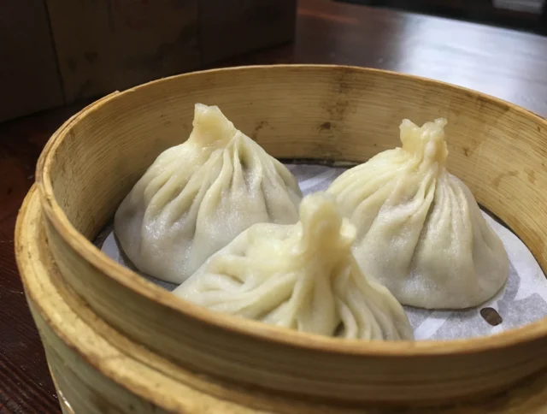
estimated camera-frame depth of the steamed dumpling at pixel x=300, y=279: 6.9 in
